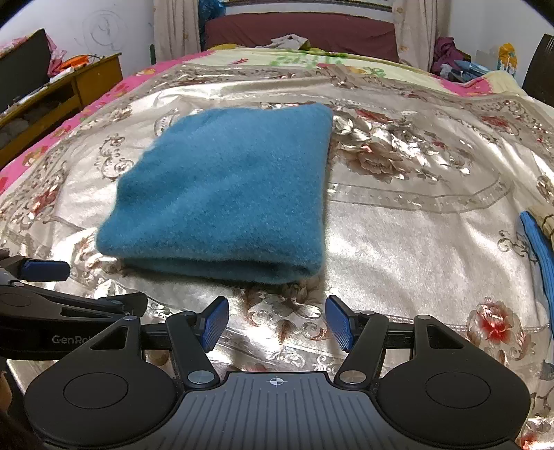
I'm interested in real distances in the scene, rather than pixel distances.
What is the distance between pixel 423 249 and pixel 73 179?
0.512m

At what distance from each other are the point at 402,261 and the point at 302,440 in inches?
9.23

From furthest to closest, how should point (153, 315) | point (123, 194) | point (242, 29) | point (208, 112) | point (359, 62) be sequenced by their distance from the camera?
point (242, 29)
point (359, 62)
point (208, 112)
point (123, 194)
point (153, 315)

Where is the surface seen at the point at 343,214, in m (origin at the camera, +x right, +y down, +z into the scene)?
(0.073, -0.028, 0.279)

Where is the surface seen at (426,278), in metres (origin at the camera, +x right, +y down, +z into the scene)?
(0.147, 0.038, 0.225)

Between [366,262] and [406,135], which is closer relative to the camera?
[366,262]

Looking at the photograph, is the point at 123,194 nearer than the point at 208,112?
Yes

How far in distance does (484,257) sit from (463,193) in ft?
0.390

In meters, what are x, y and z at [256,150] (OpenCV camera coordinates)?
(-0.021, -0.088, 0.243)

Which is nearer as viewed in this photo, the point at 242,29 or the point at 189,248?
the point at 189,248

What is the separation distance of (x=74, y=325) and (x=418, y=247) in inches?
11.42

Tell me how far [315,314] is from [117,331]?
0.161 meters

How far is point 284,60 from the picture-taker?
0.867 meters

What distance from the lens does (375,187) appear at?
0.313 m

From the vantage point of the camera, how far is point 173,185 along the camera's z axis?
0.242m

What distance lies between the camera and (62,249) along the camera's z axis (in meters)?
0.235

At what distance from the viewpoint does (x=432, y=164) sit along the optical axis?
0.352m

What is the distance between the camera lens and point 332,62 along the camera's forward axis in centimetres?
88.9

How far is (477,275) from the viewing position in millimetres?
219

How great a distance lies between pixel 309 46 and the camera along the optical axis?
4.651 ft

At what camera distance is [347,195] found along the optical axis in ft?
0.989

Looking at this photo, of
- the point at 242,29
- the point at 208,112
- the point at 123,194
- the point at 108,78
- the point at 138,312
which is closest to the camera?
the point at 138,312

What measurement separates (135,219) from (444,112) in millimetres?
719
